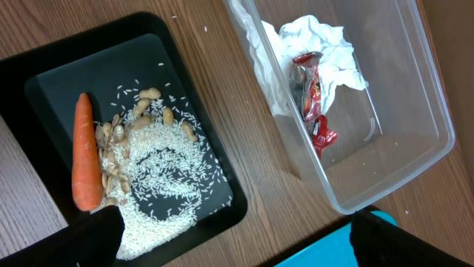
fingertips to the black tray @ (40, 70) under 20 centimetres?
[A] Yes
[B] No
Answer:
B
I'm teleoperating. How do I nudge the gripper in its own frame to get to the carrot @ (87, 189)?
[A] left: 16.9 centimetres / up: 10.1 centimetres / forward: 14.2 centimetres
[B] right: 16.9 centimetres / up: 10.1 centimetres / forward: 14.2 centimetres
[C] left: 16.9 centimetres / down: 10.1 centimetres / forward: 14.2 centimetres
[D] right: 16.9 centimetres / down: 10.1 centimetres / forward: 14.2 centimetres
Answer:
C
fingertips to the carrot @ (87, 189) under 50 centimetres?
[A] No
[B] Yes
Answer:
B
